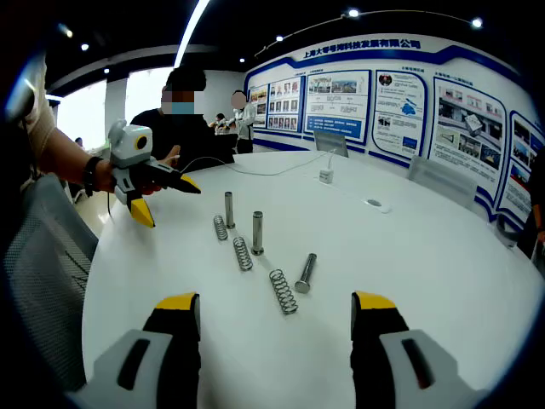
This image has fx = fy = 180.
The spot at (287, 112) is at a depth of 303.3 cm.
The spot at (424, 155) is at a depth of 136.4 cm.
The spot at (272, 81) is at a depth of 311.0 cm.
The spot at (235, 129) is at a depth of 250.4 cm.
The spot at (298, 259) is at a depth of 22.7 cm.
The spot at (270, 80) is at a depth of 316.7 cm.
